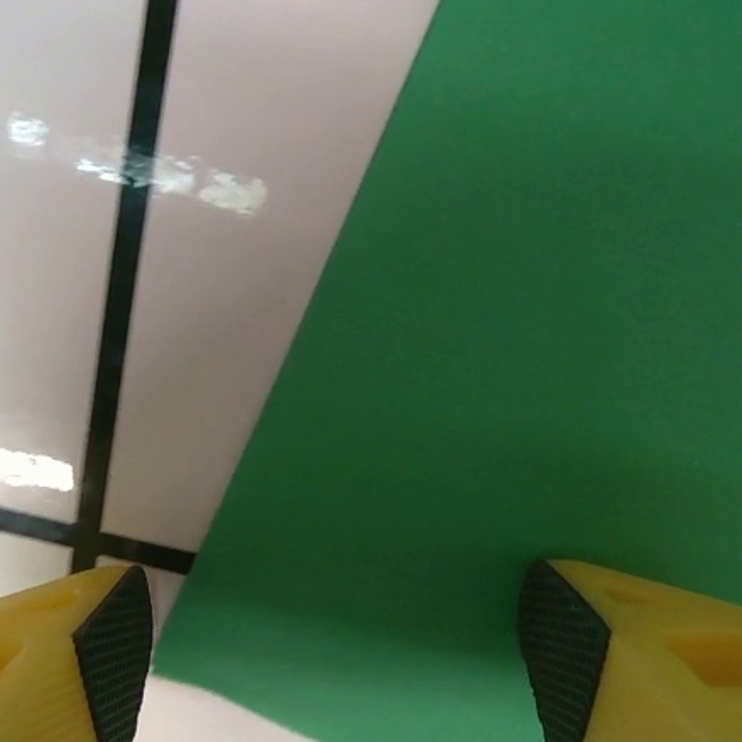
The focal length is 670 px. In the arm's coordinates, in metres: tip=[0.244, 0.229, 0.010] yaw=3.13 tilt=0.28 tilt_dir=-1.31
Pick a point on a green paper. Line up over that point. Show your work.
Green paper: at (580, 343)
Going straight down, the gripper lands at: (337, 590)
Error right in the picture: about 0.032 m
Error up in the picture: about 0.035 m
Picture right, in the arm's axes = (cos(yaw), sin(yaw)) = (cos(3.13), sin(3.13)) = (-1.000, 0.012)
Picture up, in the arm's axes = (-sin(yaw), cos(yaw)) = (-0.012, -1.000)
Move = error right * picture right + error up * picture up = 0.032 * (-1.000, 0.012) + 0.035 * (-0.012, -1.000) = (-0.032, -0.035) m
Target = tip + move = (0.244, 0.229) + (-0.032, -0.035) = (0.212, 0.194) m
Distance to move = sqrt((-0.032)^2 + (-0.035)^2) = 0.047 m
Lined up to begin with (within 0.02 m)? 0.047 >= 0.02, so no
